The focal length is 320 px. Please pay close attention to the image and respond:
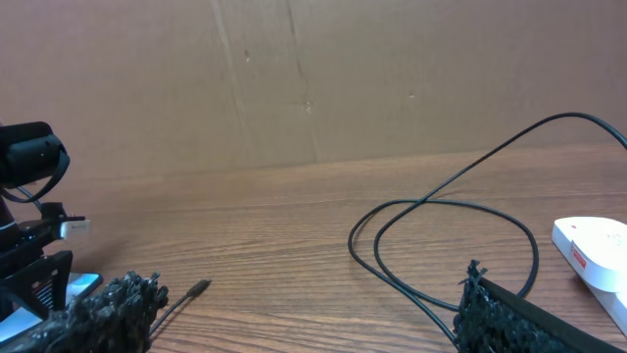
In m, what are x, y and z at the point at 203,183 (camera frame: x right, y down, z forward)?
(-0.227, 0.019, 0.673)

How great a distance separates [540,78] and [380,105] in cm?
25.7

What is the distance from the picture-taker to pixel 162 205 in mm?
614

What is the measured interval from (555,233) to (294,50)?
0.479 metres

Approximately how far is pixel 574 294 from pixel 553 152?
32.0 centimetres

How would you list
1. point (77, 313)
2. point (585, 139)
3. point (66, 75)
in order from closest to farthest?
point (77, 313) → point (585, 139) → point (66, 75)

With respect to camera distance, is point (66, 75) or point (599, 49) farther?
point (66, 75)

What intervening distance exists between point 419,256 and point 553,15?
427mm

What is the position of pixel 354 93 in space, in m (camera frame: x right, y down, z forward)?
(0.081, -0.151, 0.590)

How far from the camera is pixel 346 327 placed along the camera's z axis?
297 mm

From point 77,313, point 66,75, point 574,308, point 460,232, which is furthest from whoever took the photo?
point 66,75

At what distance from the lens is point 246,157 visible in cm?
69.6

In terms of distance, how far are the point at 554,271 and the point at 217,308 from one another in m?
0.347

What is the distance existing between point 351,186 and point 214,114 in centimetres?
33.6

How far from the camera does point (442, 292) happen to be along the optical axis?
0.312m

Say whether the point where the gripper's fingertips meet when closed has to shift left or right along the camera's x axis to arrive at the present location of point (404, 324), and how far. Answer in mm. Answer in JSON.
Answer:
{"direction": "right", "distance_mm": 86}

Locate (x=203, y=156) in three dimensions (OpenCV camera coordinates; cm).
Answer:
(-24.3, -4.2, 71.9)

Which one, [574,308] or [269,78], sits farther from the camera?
[269,78]

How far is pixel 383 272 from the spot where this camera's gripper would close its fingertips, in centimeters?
27.8

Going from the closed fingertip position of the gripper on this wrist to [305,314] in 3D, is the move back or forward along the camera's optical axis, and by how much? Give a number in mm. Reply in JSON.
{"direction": "forward", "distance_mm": 224}

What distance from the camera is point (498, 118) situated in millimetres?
552

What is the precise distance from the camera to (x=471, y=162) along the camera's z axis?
21.35 inches

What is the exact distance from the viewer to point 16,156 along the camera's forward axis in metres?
0.347

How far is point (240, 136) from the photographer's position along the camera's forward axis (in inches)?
26.71

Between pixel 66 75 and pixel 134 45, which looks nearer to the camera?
pixel 134 45

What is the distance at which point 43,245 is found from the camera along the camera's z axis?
350mm

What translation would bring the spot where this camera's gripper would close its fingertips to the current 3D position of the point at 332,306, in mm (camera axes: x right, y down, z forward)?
(23, 98, 227)
